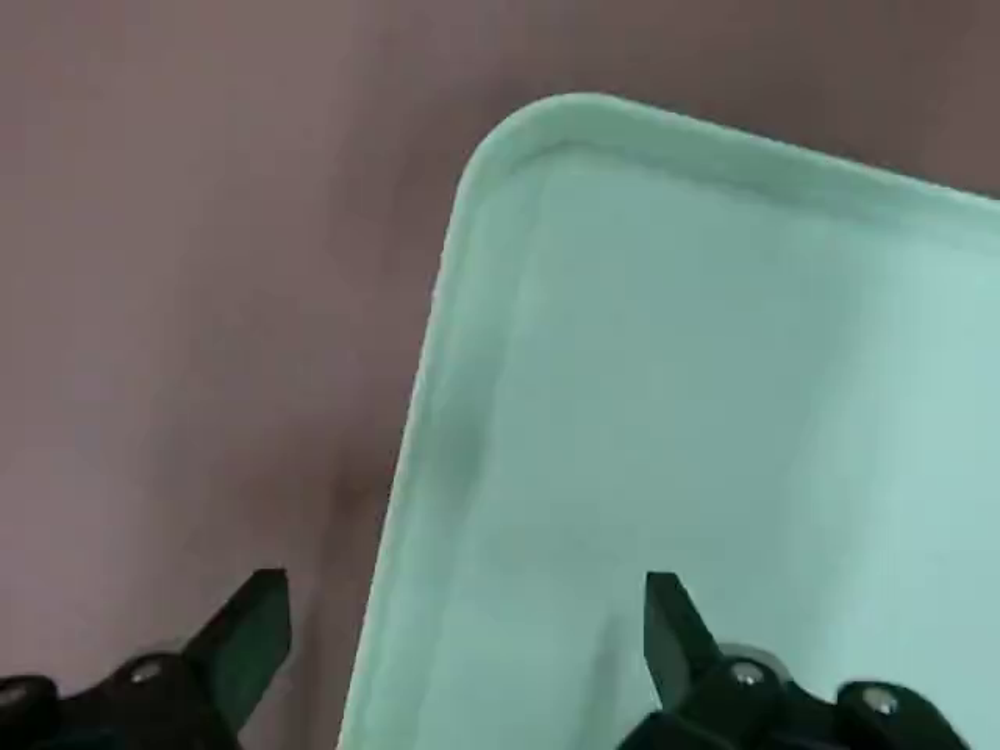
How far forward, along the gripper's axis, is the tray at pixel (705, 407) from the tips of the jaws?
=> 33 millimetres
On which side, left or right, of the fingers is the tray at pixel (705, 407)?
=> Right
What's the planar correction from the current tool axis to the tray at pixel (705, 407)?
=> Right by 69 millimetres, then up by 40 millimetres
